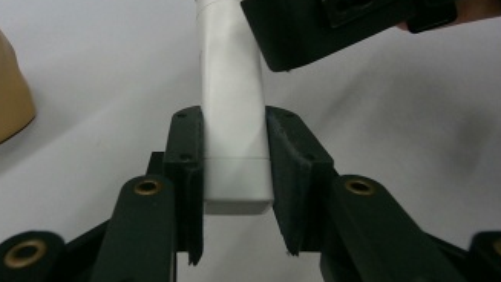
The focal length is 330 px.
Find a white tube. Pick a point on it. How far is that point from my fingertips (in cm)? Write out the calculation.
Where the fingertips would meet: at (233, 134), depth ≈ 11.4 cm
White tube: at (238, 163), depth ≈ 8.3 cm
Ahead = object depth − fingertip depth = 8.3 − 11.4 = -3.1 cm
Right of the fingertips ≈ -0.1 cm
Down from the fingertips ≈ 0.5 cm
Straight-line distance = √(ahead² + right² + down²) = √((-3.1)² + (-0.1)² + 0.5²) = 3.1 cm
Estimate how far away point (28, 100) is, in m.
0.190
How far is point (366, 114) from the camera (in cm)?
19.8
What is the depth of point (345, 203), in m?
0.062
